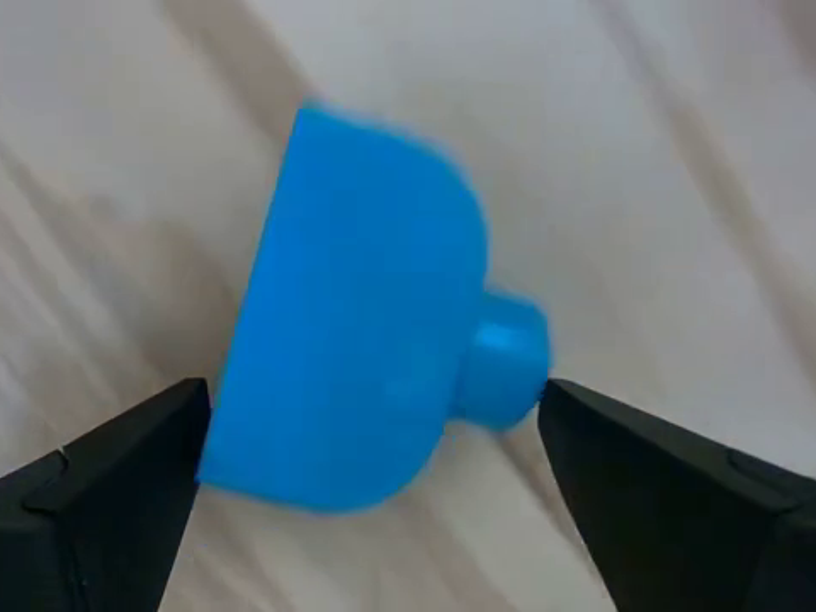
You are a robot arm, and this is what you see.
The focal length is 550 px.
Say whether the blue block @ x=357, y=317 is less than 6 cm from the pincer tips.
Yes.
